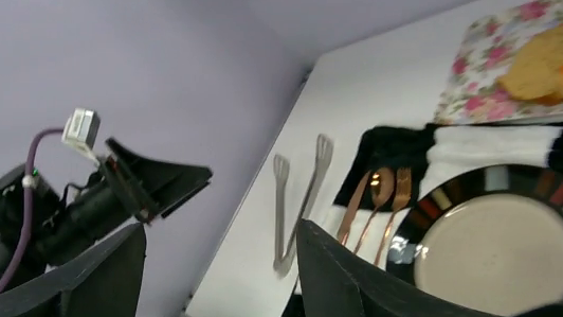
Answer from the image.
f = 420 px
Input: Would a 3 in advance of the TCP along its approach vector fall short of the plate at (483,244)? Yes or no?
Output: yes
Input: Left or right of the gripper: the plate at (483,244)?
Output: right
